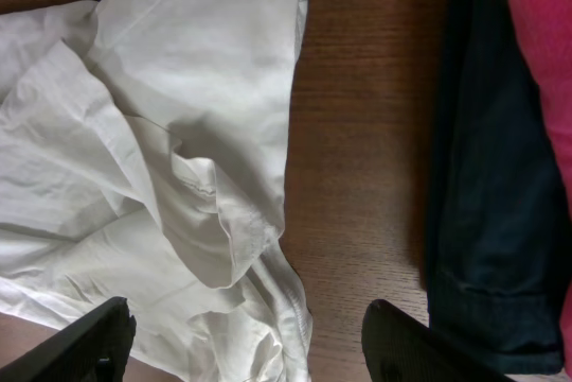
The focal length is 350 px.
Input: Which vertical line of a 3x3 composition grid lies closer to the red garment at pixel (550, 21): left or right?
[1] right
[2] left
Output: [1]
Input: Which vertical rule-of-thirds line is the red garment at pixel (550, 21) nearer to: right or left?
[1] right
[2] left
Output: [1]
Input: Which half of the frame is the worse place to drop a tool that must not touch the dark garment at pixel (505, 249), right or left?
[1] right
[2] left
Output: [1]
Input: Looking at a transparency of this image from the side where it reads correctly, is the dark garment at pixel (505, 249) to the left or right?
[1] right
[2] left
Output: [1]
